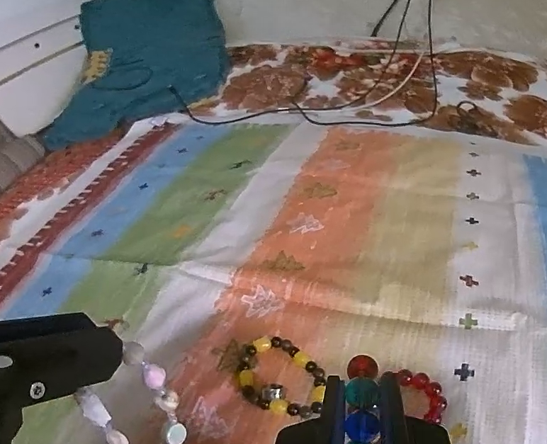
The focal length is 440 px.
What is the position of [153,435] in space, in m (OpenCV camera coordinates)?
(-0.099, 0.156, 0.296)

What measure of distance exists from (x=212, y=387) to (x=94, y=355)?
22.9 centimetres

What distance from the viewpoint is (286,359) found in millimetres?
353

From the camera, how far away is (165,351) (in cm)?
37.2

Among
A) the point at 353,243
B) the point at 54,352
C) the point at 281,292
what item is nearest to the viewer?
the point at 54,352

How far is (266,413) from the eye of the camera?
0.312 m

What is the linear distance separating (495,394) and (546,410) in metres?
0.044

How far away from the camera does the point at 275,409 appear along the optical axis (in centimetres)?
31.2

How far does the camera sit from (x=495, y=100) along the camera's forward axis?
752 millimetres

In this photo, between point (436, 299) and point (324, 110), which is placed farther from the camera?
point (324, 110)

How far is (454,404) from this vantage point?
287 mm

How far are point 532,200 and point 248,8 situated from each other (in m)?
0.904

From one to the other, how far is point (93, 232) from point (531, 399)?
1.793 feet

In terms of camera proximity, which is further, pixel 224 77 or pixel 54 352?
pixel 224 77

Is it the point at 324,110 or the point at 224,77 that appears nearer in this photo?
the point at 324,110

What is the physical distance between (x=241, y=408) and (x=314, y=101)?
649 millimetres

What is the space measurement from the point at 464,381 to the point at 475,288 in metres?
0.112

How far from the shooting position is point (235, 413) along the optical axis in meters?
0.315

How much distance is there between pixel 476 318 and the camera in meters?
0.347

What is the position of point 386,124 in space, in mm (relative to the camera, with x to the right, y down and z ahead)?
(188, -172, 724)

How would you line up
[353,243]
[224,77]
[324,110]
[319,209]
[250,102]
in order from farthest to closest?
1. [224,77]
2. [250,102]
3. [324,110]
4. [319,209]
5. [353,243]

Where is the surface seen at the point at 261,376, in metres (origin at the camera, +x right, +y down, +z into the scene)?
(-0.012, 0.125, 0.343)

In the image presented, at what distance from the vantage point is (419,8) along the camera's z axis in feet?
2.952
